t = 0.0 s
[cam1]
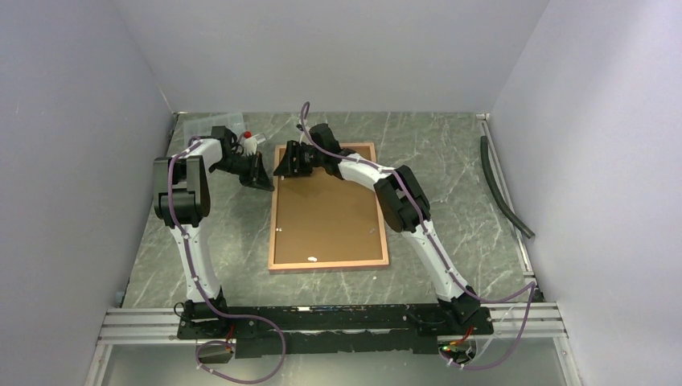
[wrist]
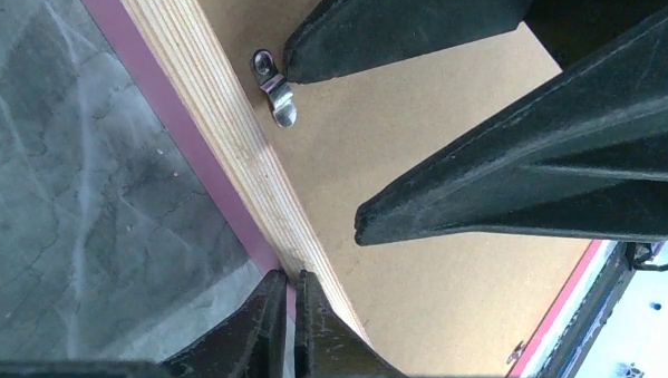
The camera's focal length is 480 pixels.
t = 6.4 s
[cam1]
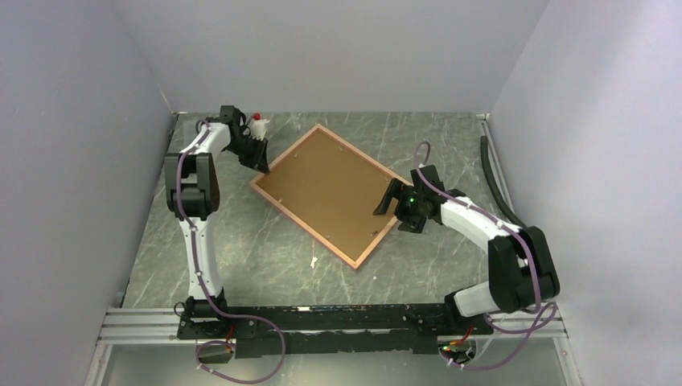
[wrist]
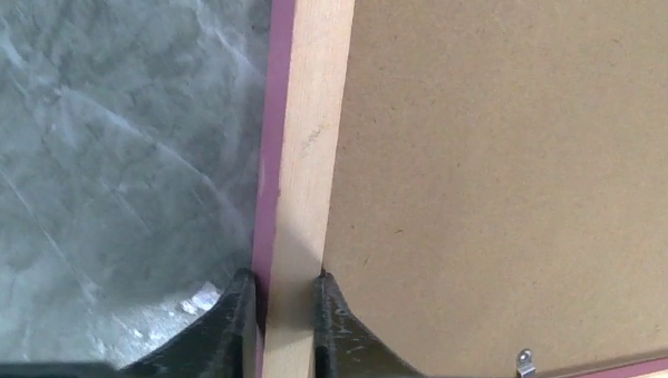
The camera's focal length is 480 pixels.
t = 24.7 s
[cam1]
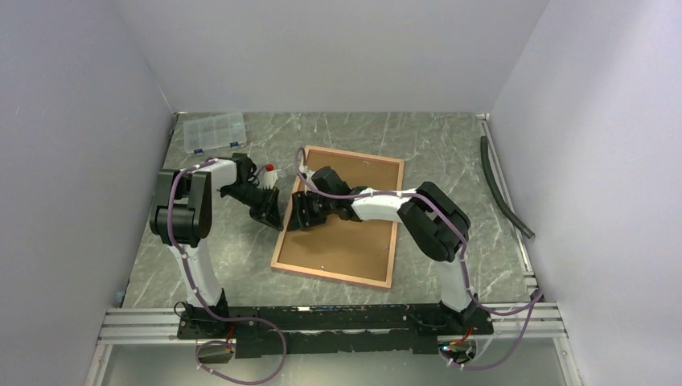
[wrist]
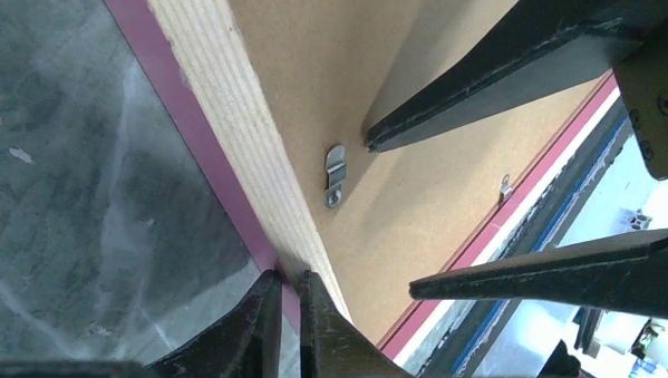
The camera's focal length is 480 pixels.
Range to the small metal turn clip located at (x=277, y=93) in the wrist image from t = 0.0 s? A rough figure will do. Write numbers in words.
One hundred thirty-three millimetres

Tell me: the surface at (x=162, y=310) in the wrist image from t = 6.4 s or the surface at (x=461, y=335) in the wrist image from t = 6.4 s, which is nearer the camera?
The surface at (x=162, y=310) in the wrist image from t = 6.4 s

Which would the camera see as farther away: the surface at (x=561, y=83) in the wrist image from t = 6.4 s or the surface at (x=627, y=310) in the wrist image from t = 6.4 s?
The surface at (x=627, y=310) in the wrist image from t = 6.4 s

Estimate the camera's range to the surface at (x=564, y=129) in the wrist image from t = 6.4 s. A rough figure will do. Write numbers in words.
One hundred eighty millimetres

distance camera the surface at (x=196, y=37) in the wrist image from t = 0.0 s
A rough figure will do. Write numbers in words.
One hundred three millimetres

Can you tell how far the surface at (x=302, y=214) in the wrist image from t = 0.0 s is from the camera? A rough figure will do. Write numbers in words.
One hundred thirty-nine millimetres

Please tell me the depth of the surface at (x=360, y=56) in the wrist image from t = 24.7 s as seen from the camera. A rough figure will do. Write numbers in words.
One hundred forty-three millimetres

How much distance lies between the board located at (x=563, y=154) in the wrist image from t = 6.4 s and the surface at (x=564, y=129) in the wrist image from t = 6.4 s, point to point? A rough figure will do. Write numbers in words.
Nine millimetres

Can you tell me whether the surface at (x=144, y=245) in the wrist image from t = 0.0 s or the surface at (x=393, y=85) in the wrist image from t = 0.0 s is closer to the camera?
The surface at (x=144, y=245) in the wrist image from t = 0.0 s

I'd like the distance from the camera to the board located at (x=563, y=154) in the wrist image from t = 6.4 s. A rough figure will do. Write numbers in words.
One hundred eighty-three millimetres

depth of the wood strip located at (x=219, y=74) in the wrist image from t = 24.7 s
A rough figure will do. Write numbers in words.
Ninety-six millimetres

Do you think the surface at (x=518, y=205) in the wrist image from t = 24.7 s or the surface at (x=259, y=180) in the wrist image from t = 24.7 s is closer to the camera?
The surface at (x=259, y=180) in the wrist image from t = 24.7 s

